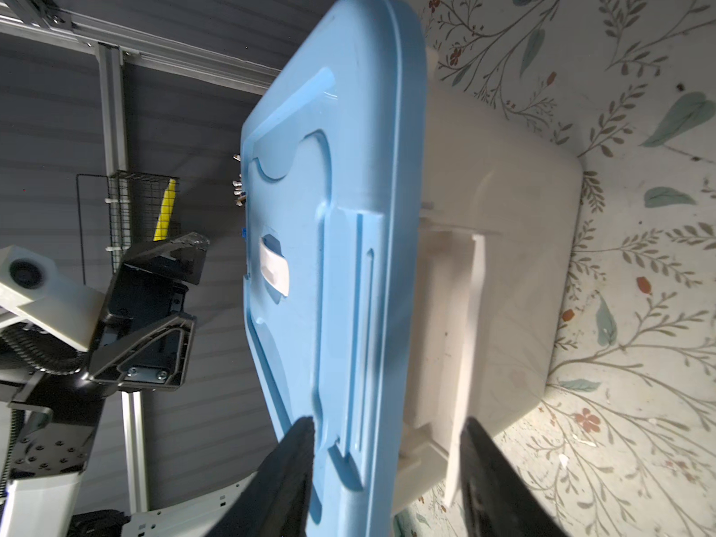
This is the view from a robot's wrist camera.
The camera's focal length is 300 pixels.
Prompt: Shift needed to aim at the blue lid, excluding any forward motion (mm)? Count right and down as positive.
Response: -11, -34

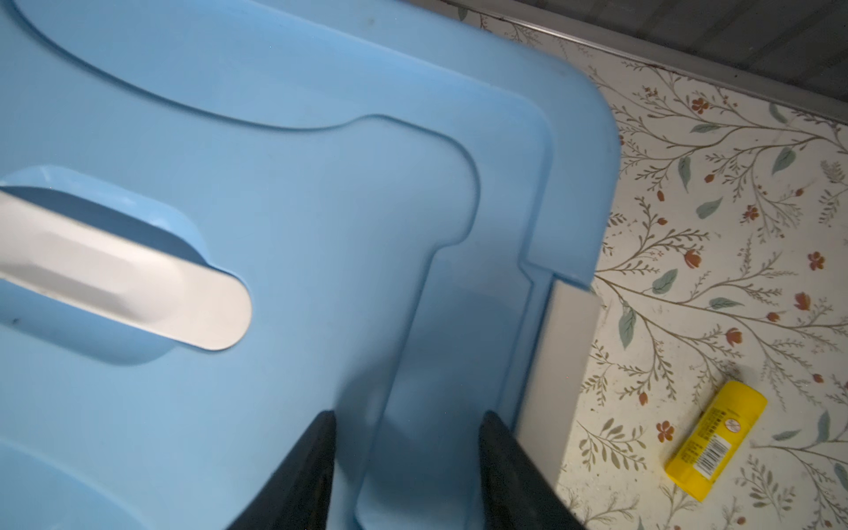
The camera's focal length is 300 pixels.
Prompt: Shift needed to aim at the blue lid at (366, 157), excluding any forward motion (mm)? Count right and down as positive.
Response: -13, -70

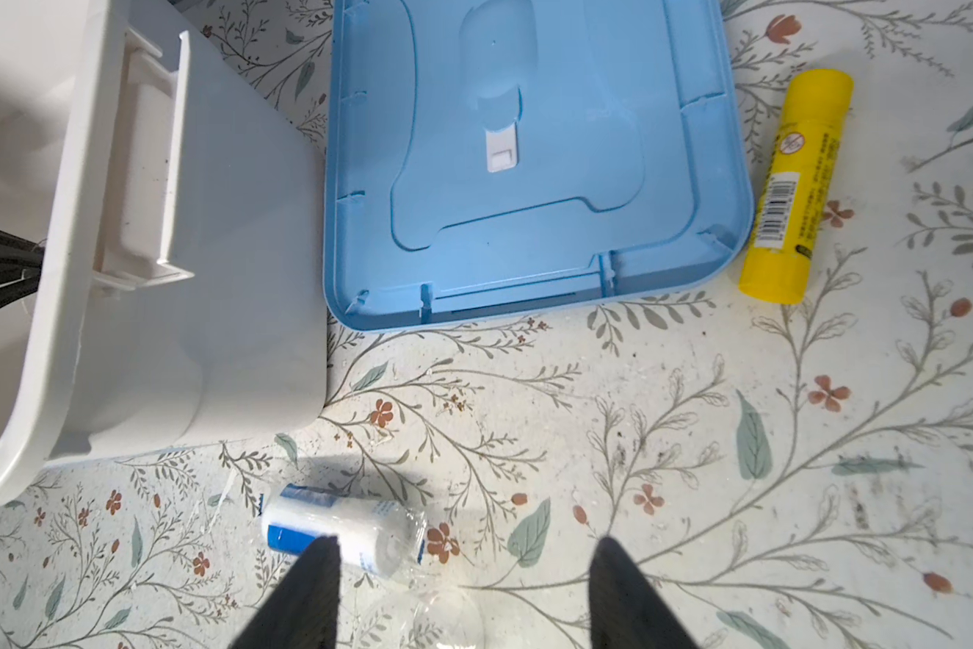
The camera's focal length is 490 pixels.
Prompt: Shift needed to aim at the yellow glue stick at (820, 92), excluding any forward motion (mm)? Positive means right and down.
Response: 159, -60

